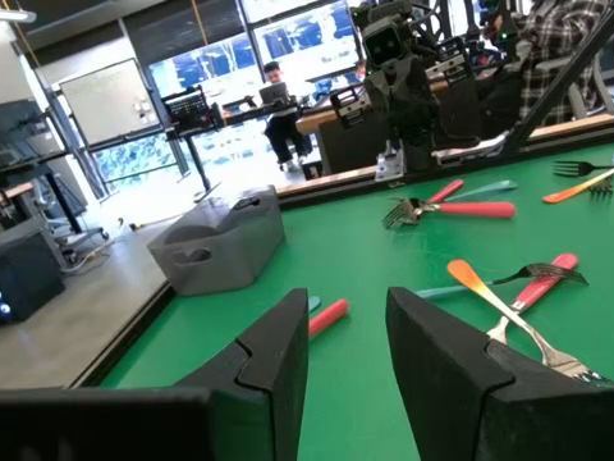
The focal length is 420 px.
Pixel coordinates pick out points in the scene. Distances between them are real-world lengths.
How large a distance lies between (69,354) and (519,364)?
270.8 cm

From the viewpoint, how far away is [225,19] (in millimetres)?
4171

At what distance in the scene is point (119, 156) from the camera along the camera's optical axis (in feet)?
15.308

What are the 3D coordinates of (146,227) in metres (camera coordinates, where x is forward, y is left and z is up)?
(4.251, 1.648, 0.033)

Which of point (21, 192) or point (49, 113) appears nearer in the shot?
point (21, 192)

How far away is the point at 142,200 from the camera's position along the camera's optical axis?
181.08 inches

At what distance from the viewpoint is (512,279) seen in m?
0.386

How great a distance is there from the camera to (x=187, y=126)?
409.9 centimetres

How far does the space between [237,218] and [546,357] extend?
1.703 ft

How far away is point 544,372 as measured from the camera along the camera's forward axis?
63 mm

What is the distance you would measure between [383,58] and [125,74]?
456.4 centimetres

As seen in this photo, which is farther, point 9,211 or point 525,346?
point 9,211

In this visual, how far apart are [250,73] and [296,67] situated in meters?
0.477

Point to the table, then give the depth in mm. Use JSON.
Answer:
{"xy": [316, 121], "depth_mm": 1930}

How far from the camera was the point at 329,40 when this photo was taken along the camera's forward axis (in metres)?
4.091

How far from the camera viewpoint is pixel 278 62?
4.190 meters

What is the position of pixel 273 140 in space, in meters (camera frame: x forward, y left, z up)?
(3.925, 0.321, 0.852)

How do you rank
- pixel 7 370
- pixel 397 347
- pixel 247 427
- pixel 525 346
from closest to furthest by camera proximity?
pixel 247 427, pixel 397 347, pixel 525 346, pixel 7 370
